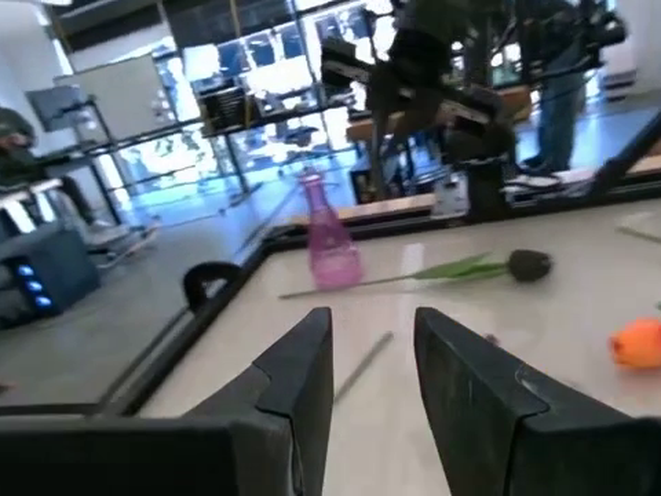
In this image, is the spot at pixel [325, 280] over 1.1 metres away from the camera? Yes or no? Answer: no
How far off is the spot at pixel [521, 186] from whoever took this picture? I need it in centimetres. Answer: about 67.8 centimetres
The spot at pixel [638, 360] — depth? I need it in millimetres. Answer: about 324 millimetres
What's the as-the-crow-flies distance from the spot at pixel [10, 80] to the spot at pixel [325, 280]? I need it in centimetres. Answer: about 517.9 centimetres
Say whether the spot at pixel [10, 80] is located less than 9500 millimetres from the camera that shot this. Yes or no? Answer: yes
